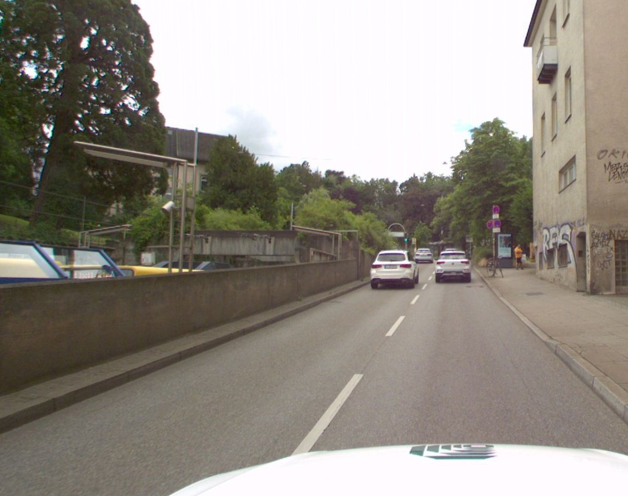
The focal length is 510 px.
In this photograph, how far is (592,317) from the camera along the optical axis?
31.5 feet

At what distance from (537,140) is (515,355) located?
19.2 meters

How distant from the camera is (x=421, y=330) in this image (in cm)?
998

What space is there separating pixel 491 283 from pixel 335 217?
899 cm

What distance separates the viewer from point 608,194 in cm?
1428

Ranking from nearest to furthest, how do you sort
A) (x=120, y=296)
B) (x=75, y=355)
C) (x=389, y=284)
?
(x=75, y=355)
(x=120, y=296)
(x=389, y=284)

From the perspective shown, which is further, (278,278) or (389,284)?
(389,284)

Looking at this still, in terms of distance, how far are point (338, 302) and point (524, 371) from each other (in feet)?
34.4

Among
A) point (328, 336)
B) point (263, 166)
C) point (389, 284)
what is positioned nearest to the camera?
point (328, 336)

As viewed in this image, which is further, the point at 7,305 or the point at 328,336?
the point at 328,336

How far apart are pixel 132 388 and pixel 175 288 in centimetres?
264

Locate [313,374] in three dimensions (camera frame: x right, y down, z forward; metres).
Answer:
(0.06, 1.60, 6.81)

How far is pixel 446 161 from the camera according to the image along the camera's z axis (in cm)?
4694

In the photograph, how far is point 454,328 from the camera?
9950mm

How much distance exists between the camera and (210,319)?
10.3 meters

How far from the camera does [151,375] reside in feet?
24.0

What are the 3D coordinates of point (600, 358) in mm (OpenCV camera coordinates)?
(3552, 1380, 5763)

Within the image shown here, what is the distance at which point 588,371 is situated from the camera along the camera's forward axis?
17.3 feet

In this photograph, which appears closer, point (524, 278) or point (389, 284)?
point (389, 284)

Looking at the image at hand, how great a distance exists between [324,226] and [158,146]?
1635 cm

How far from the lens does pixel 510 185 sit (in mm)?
34927

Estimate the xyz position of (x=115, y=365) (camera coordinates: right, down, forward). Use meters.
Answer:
(-2.35, 1.47, 7.33)

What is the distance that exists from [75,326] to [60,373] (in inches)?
21.4
